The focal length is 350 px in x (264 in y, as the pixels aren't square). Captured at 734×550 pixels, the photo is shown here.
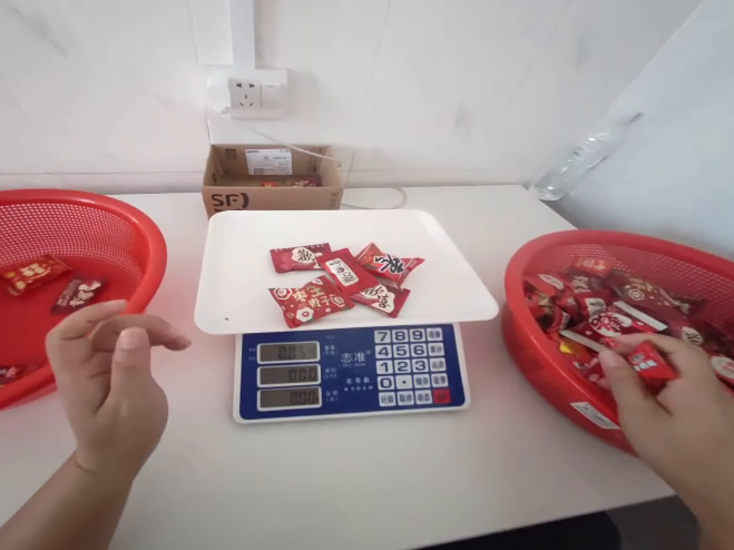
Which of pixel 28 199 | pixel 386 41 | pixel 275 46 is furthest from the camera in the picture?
pixel 386 41

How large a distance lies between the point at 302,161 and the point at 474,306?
1.373ft

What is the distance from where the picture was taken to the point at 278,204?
48.4cm

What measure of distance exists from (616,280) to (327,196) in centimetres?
39.2

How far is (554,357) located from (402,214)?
25.8 cm

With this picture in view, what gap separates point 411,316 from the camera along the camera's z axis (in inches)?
14.43

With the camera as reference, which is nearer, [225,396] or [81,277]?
[225,396]

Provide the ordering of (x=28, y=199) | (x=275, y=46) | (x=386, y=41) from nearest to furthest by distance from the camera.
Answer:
(x=28, y=199) < (x=275, y=46) < (x=386, y=41)

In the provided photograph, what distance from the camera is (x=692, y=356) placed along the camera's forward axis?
28.8 centimetres

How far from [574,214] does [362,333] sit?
0.60m

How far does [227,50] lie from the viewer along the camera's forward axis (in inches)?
14.81

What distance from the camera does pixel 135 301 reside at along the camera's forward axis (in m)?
0.30

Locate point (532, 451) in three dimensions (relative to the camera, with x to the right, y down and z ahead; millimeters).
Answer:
(151, 219, 411)

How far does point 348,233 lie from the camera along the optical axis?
43.1 centimetres

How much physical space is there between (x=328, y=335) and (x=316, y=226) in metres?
0.17

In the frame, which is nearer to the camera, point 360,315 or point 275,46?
point 360,315

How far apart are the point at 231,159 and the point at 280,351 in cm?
42.5

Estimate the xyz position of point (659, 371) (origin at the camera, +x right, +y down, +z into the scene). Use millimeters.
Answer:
(194, 83, 296)

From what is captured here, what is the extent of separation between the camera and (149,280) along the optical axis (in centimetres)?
31.4

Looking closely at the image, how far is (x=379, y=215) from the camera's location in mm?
470

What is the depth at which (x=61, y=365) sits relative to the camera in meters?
0.18

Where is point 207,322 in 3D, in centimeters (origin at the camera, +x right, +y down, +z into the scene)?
(-14.8, 5.8, 31.8)
